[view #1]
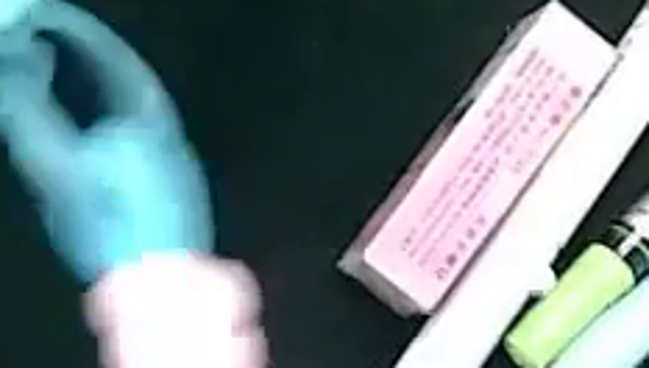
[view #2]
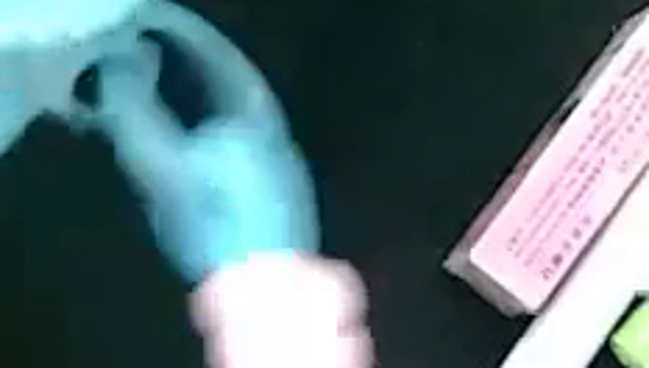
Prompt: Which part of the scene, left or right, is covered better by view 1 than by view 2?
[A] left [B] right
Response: B

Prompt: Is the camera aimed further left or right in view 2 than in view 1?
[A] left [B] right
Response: A

